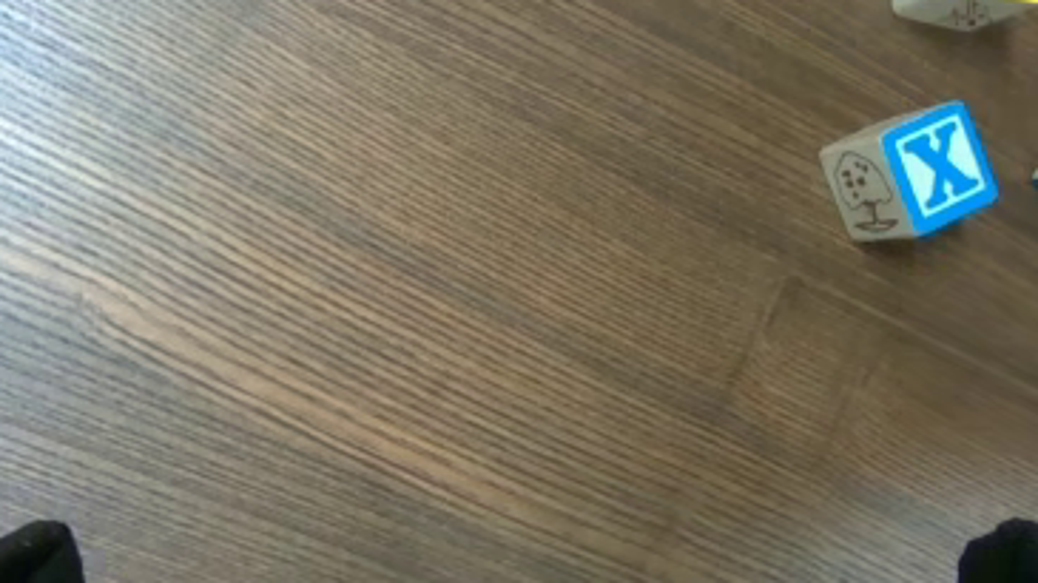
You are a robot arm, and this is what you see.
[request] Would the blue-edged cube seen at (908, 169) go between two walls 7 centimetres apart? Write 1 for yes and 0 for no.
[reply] 1
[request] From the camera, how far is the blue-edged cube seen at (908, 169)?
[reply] The depth is 24.6 centimetres.
